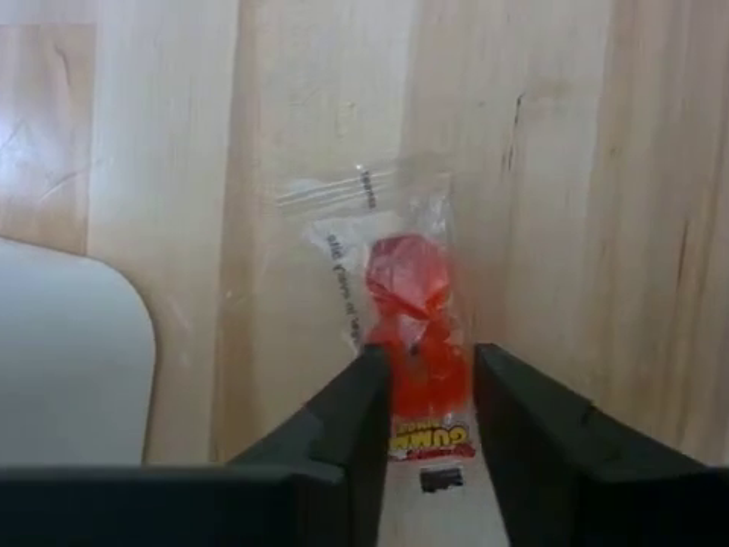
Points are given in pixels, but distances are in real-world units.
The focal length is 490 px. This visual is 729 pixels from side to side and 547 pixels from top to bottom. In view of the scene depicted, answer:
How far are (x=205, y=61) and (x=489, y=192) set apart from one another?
0.08m

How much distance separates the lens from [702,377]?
104 mm

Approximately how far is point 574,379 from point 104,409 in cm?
12.4

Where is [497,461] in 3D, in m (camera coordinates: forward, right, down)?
(0.088, 0.024, 0.034)

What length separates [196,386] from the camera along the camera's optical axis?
0.14 meters

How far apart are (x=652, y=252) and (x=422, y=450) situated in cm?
6.7

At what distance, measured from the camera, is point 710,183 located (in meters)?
0.10

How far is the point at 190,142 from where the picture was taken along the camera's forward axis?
0.14 metres

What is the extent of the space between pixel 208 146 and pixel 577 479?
11.7 centimetres

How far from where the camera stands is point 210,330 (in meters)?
0.14

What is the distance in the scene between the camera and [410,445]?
0.11 meters

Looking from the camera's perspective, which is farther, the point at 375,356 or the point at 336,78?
the point at 336,78

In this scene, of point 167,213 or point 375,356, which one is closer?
point 375,356

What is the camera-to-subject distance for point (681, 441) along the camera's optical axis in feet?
0.35

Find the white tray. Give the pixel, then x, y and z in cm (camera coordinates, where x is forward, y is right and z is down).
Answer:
[20, 365], at (14.6, -9.9, 2.7)

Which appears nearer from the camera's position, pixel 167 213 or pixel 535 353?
pixel 535 353

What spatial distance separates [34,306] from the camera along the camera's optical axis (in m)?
0.15

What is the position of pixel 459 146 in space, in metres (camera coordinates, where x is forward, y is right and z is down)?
(0.115, 0.023, -0.030)

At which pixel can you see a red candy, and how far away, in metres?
[409, 297], 0.107 metres
